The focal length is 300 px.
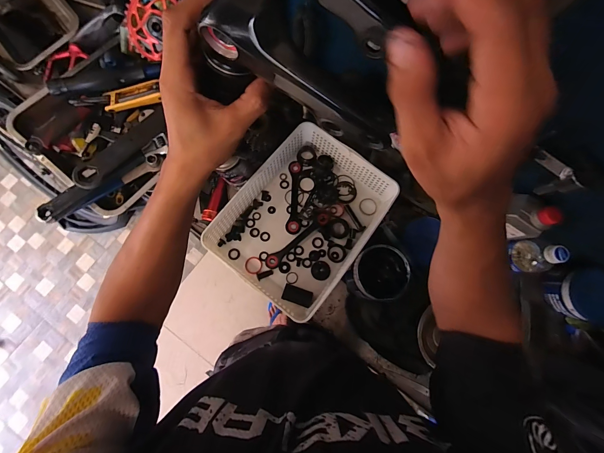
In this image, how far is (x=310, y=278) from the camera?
1.992 feet

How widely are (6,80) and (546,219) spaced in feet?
3.87

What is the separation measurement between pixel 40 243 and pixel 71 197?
4.209ft

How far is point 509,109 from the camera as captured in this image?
0.476ft

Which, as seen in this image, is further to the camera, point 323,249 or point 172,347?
point 172,347

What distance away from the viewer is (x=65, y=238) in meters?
1.49

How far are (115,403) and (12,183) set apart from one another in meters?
1.88

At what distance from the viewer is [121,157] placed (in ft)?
1.79

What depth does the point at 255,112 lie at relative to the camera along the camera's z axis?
256mm

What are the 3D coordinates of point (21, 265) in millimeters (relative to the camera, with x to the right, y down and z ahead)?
(-1352, 186, 1460)

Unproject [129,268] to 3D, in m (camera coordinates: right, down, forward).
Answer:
(-0.188, 0.046, 0.330)

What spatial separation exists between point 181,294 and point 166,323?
0.456ft

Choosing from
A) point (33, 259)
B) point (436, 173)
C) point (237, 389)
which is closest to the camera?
point (436, 173)

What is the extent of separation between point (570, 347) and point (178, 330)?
1.37 m

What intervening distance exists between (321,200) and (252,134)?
0.20m

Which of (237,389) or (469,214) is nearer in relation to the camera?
(469,214)

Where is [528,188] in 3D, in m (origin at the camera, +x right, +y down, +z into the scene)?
(0.384, -0.065, 0.507)

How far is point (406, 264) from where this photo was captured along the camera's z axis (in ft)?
1.85

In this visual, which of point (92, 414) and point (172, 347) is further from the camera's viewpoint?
point (172, 347)

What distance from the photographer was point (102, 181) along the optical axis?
540 mm

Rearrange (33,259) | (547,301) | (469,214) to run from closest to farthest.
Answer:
1. (469,214)
2. (547,301)
3. (33,259)

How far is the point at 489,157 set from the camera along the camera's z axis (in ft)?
0.53

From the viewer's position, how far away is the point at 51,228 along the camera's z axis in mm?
1458
